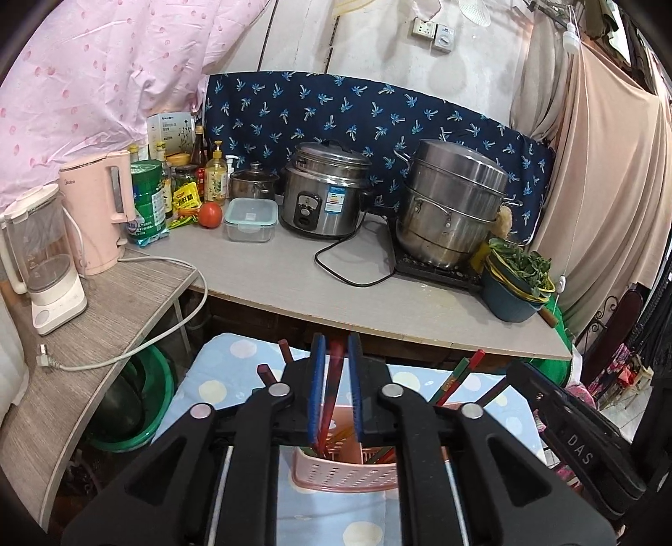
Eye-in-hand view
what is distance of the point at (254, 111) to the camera 81.8 cm.
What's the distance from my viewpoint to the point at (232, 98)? 78.5 cm.
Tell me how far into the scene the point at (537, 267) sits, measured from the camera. 50.1 cm.
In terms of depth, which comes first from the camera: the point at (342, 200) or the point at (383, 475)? The point at (383, 475).
